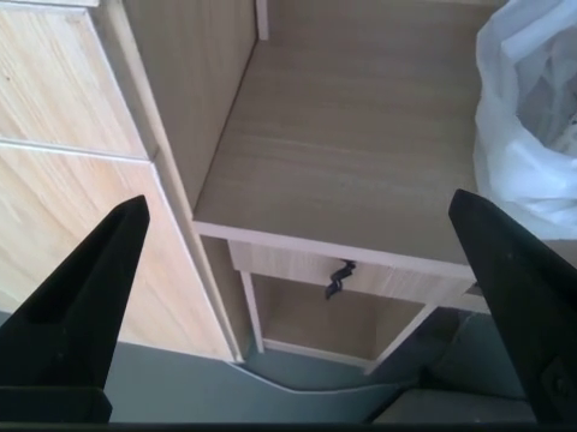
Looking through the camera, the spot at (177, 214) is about 40.0 cm away.
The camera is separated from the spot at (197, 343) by 85.5 cm.
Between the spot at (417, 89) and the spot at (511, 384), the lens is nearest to the spot at (417, 89).
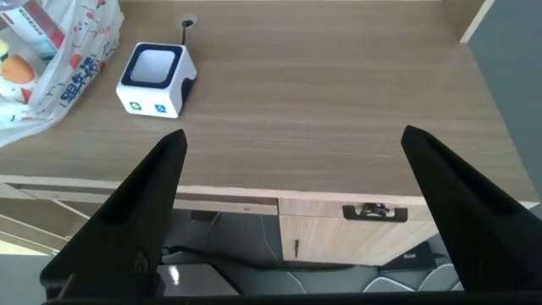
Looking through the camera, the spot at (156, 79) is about 44.4 cm away.
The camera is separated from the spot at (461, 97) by 48.1 cm.
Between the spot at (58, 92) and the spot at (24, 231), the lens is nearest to the spot at (58, 92).
